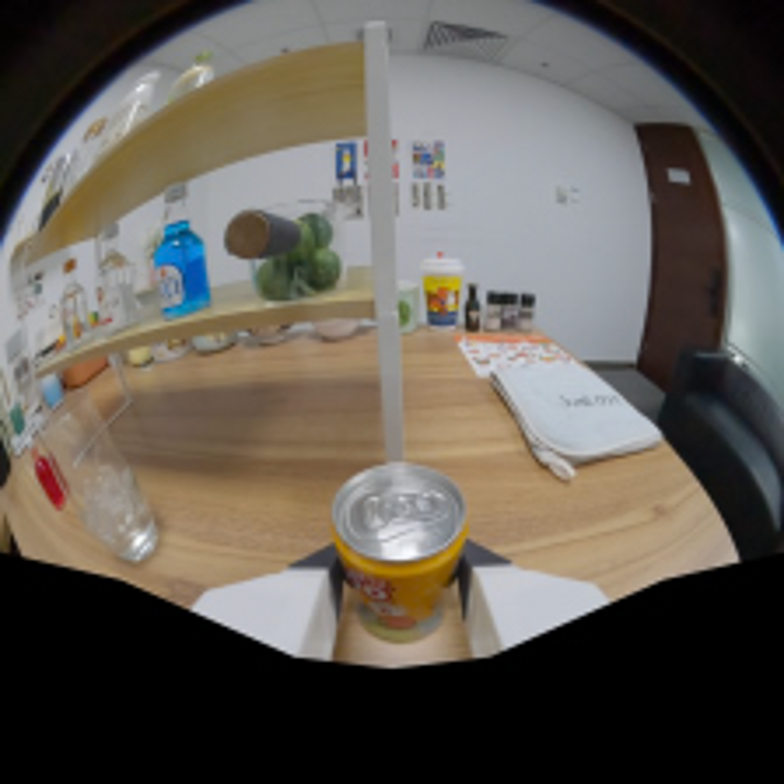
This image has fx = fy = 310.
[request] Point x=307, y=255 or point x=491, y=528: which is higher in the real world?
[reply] point x=307, y=255
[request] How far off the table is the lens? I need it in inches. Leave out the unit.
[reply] 7.4
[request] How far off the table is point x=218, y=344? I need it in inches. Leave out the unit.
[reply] 0.7
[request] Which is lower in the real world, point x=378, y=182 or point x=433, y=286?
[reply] point x=433, y=286
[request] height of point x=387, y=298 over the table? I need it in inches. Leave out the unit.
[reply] 6.3
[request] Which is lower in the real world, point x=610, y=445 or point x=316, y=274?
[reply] point x=610, y=445
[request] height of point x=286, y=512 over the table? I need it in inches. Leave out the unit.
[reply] 0.0
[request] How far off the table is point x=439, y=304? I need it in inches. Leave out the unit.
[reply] 2.4
